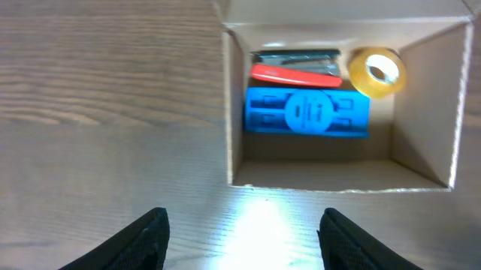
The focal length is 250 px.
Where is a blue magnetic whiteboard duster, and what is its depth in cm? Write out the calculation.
Position in the image: (321, 112)
Opposite edges: (245, 109), (368, 114)
Span in pixels = √((368 - 245)² + (114 - 109)²) = 123 px
Physical span ≈ 14.2 cm
Depth = focal length · physical span / span in pixels = 250 · 14.2 / 123 = 28.9 cm
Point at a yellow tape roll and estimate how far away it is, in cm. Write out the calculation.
Position in the image: (374, 57)
Opposite edges: (367, 49), (385, 95)
Span in pixels = √((385 - 367)² + (95 - 49)²) = 49 px
Physical span ≈ 5.4 cm
Depth = focal length · physical span / span in pixels = 250 · 5.4 / 49 = 27.6 cm
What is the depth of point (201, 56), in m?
0.30
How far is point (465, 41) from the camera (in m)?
0.18
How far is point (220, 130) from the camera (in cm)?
31.5
